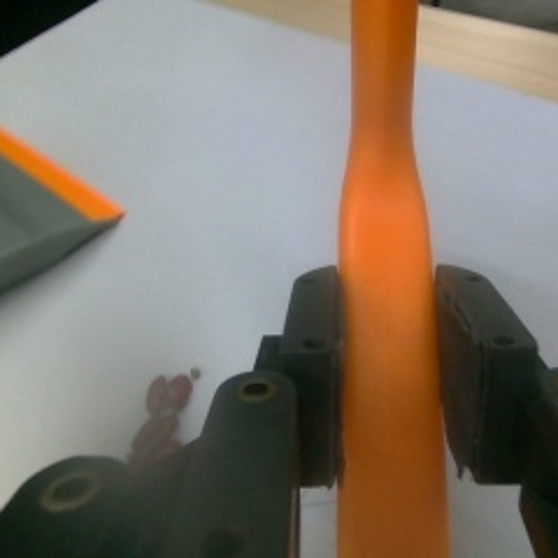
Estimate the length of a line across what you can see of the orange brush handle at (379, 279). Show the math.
Actual span ≈ 1.7 cm
Edges: (342, 279), (431, 279)
Apparent span = 431 - 342 = 89 px
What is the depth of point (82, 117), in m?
0.34
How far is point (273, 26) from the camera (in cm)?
37.6
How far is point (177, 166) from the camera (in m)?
0.29
